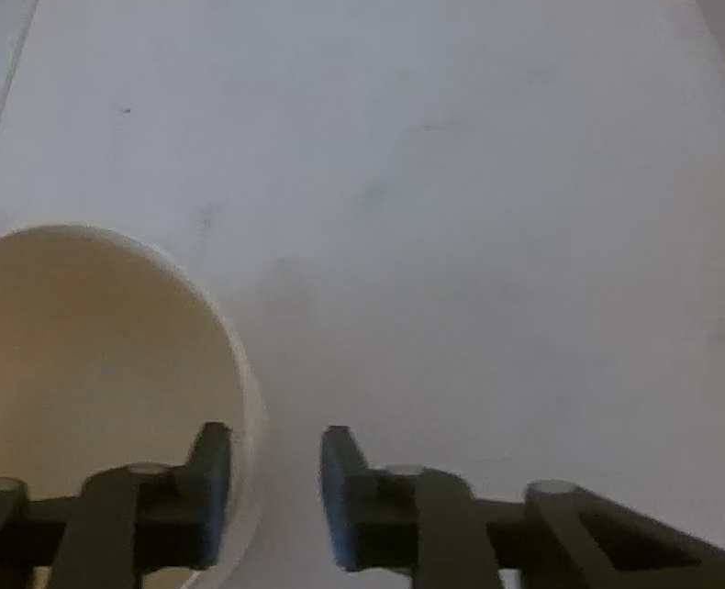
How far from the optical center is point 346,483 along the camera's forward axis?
0.104 metres

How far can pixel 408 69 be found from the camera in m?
0.259

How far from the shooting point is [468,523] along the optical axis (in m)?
0.084

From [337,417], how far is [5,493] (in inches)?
5.19

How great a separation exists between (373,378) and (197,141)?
0.114 metres

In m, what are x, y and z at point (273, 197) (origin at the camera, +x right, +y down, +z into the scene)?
(-0.031, -0.034, 0.239)

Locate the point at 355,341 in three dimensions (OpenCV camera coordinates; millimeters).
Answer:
(-2, 15, 216)

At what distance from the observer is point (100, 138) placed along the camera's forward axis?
255 millimetres

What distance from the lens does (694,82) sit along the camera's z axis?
0.824 feet

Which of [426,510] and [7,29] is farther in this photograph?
[7,29]

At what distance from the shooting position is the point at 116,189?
0.802ft

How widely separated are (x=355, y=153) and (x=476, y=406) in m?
0.101

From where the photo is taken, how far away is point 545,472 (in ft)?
0.644

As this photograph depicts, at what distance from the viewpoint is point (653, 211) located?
229 mm

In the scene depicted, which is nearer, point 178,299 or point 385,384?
point 178,299

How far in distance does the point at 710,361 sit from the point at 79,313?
0.197 m

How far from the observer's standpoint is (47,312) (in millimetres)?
172

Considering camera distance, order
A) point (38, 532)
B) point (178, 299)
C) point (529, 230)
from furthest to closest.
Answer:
point (529, 230) > point (178, 299) > point (38, 532)

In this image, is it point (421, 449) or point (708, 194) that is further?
point (708, 194)

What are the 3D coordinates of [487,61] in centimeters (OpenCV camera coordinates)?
(5.2, -9.2, 25.9)

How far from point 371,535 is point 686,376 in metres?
0.151

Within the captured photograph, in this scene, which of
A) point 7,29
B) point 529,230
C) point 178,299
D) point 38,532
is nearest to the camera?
point 38,532

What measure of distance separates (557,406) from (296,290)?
92mm
